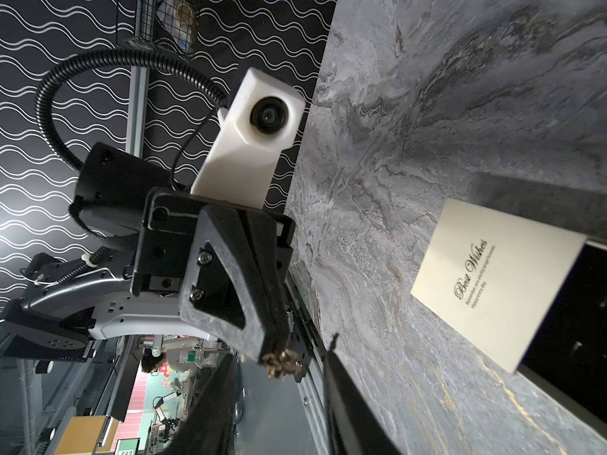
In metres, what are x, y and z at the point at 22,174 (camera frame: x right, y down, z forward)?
(-0.634, -0.112, 0.514)

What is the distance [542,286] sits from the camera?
14.6cm

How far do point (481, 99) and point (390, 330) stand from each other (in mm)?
220

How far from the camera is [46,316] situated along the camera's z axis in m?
0.312

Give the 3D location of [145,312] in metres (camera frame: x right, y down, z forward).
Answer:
(-0.255, 0.127, 0.388)

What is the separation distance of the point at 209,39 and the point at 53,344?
2.026 feet

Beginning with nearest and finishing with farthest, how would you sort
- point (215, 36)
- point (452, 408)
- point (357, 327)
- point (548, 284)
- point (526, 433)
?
point (548, 284)
point (526, 433)
point (452, 408)
point (357, 327)
point (215, 36)

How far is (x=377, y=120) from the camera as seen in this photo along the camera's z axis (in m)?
0.360

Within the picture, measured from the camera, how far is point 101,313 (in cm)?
35.8

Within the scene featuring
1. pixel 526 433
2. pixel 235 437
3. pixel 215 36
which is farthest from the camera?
pixel 235 437

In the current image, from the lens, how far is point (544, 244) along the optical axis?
14.8cm

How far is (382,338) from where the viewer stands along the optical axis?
0.295 meters

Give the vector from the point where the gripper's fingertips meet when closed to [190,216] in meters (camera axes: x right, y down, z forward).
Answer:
(-0.063, -0.055, 0.056)

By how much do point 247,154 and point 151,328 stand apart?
368 mm

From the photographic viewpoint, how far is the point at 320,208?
487 millimetres

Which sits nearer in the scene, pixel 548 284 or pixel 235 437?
pixel 548 284

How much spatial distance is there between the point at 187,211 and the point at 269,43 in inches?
24.08

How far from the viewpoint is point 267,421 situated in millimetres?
574

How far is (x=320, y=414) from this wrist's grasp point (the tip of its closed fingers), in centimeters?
35.1

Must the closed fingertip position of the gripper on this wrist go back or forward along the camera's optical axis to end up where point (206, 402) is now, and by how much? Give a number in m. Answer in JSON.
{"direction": "back", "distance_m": 0.027}

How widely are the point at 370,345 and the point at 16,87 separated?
0.792 metres

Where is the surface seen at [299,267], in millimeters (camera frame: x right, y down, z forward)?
(-11, 79, 546)

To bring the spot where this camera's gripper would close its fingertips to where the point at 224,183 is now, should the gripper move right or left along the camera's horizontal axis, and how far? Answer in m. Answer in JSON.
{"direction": "left", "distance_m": 0.045}

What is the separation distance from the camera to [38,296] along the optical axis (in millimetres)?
289

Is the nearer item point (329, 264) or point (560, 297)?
point (560, 297)

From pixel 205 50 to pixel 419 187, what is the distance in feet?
1.863

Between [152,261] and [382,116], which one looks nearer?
[152,261]
